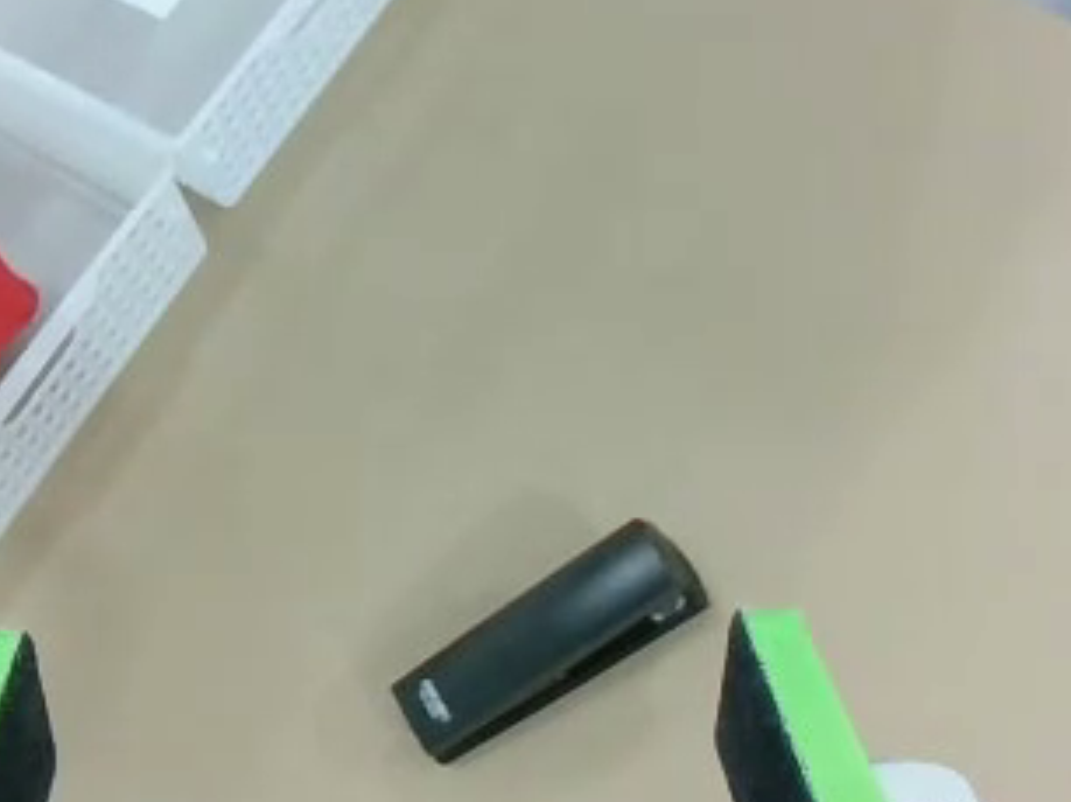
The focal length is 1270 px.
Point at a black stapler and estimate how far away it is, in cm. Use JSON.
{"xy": [547, 639], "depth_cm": 42.5}
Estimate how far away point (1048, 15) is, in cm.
53.0
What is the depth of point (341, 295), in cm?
56.3
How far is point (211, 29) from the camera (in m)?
0.65
